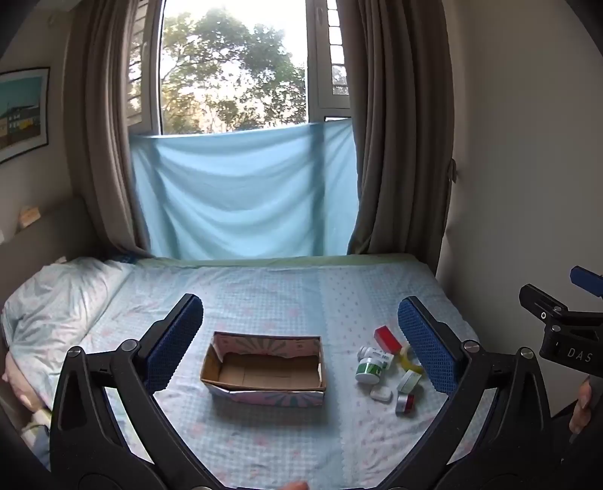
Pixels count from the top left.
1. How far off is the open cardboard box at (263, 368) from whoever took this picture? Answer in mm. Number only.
582
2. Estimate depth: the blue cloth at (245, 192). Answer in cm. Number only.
118.1
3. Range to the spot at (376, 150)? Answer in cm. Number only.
87.2
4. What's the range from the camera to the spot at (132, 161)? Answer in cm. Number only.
104.6
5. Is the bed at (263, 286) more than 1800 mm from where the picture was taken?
No
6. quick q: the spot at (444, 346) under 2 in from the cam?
No
